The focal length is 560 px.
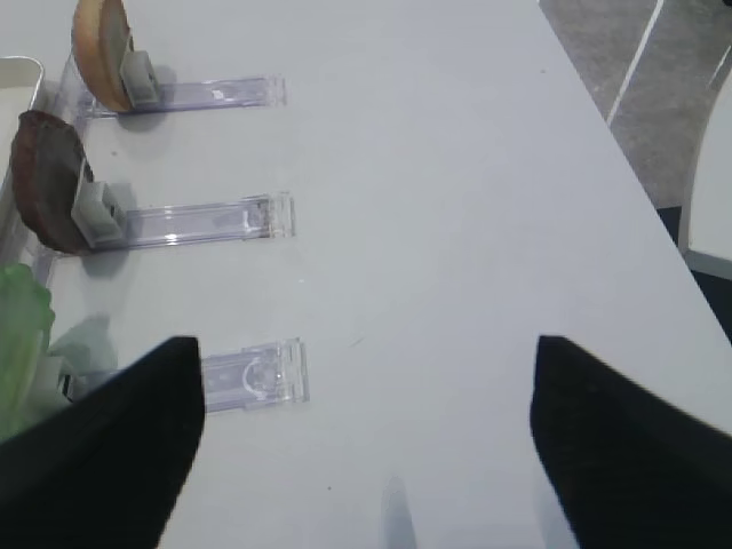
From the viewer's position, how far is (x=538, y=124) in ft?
1.564

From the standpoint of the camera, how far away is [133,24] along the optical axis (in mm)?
562

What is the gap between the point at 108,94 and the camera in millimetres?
432

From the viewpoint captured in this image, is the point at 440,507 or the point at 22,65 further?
the point at 22,65

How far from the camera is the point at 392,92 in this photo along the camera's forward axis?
501 mm

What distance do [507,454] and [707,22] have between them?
2.495 m

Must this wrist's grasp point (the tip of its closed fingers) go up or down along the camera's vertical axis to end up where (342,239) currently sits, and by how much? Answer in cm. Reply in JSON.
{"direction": "up", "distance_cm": 3.7}

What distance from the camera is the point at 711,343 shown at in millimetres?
355

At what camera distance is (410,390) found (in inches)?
13.15

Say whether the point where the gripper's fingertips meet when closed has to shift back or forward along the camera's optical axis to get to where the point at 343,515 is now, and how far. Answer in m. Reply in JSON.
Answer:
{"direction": "forward", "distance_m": 0.170}

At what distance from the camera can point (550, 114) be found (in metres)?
0.484

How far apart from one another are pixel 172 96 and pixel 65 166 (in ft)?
0.513

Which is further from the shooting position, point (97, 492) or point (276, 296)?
point (276, 296)

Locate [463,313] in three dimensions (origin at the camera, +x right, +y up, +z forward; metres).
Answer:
(0.062, -0.038, 0.365)

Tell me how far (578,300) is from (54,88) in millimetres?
470

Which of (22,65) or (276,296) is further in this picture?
(22,65)

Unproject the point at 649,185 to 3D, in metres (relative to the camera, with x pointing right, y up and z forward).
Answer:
(0.818, 0.207, 1.647)

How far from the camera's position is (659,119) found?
1837mm

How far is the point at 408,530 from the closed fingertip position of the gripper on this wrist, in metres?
0.203

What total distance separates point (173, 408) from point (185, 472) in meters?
0.017

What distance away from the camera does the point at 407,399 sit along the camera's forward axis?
0.330 meters

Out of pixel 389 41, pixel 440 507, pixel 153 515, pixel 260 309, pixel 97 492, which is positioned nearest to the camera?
pixel 97 492

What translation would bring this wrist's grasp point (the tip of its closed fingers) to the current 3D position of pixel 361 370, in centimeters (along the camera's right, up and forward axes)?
(-0.4, -4.4, 21.9)

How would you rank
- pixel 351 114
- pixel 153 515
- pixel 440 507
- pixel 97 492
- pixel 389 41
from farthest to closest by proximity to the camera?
pixel 389 41 → pixel 351 114 → pixel 440 507 → pixel 153 515 → pixel 97 492

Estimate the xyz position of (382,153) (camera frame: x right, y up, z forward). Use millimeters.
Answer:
(11, 84, 454)

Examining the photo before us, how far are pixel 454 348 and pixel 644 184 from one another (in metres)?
1.523

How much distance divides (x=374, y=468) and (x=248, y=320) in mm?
122
